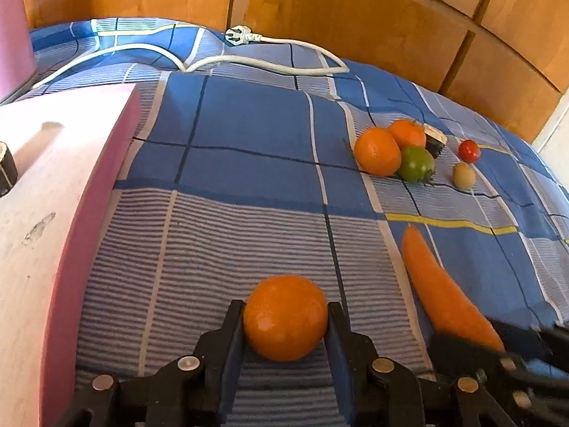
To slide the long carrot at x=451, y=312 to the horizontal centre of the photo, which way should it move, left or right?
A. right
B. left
B. left
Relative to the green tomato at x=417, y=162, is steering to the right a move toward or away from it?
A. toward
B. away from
A. toward
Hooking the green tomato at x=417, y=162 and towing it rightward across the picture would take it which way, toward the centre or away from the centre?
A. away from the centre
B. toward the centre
A. away from the centre
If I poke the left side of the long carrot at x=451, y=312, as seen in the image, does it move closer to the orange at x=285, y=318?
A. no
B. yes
A. no
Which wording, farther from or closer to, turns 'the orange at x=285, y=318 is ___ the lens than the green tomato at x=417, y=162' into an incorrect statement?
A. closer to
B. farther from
B. farther from
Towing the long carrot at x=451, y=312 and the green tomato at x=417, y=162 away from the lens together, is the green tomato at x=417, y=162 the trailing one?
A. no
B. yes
A. no
